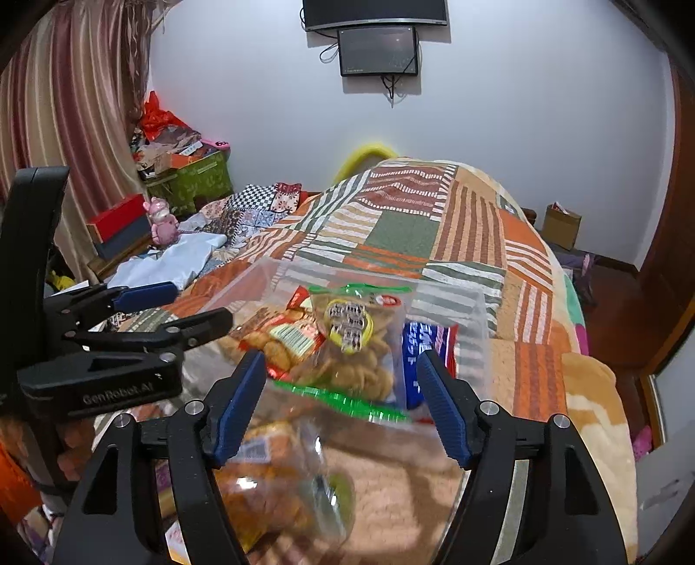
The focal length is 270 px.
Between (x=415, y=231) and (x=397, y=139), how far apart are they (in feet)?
3.677

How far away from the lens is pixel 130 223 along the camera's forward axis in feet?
2.825

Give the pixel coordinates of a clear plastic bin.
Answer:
(473, 313)

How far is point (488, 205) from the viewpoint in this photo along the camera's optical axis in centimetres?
50.8

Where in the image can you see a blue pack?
(423,347)

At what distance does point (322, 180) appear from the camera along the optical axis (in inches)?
61.63

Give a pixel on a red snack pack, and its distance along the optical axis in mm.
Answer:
(282, 337), 210 mm

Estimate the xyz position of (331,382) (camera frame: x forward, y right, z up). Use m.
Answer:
(0.157, -0.005, -0.057)

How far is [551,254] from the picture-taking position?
0.400 m

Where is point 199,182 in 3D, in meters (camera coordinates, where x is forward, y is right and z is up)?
(1.372, -0.843, 0.639)

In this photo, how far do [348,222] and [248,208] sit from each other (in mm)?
650

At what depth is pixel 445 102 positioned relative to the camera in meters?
1.070

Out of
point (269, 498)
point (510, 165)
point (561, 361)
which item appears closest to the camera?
point (269, 498)

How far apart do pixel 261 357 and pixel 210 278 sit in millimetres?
397

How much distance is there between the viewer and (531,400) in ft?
0.648

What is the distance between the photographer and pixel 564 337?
11.49 inches

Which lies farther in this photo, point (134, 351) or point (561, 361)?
point (561, 361)

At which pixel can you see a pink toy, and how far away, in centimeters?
[160, 217], 86.7 centimeters

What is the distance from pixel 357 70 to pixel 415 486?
152.0cm

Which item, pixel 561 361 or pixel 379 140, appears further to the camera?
pixel 379 140

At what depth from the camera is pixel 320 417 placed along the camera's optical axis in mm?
190
